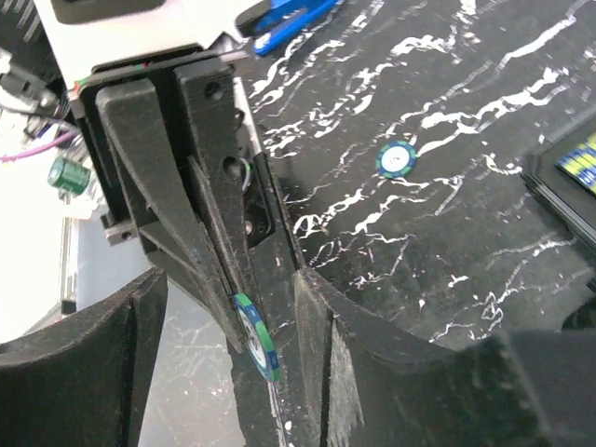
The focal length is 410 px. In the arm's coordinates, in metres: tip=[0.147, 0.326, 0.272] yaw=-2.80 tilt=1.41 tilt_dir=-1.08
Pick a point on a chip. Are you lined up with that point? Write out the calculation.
Chip: at (258, 335)
Spot straight below the gripper: (451, 358)
Gap right in the picture ≈ -0.004 m
Gap up in the picture ≈ -0.019 m (measured parallel to the ground, though from here the point appears above the landing spot)
Picture right, in the arm's axes = (cos(yaw), sin(yaw)) = (cos(-2.80), sin(-2.80)) = (-0.942, -0.335)
Picture up, in the arm's axes = (-sin(yaw), cos(yaw)) = (0.335, -0.942)
Move = gap right * picture right + gap up * picture up = -0.004 * (-0.942, -0.335) + (-0.019) * (0.335, -0.942) = (-0.003, 0.019) m
Goal = tip + move = (0.147, 0.326) + (-0.003, 0.019) = (0.144, 0.345) m
Length of the move = sqrt((-0.003)^2 + 0.019^2) = 0.019 m
Lined up (within 0.02 m)? 0.019 < 0.02, so yes
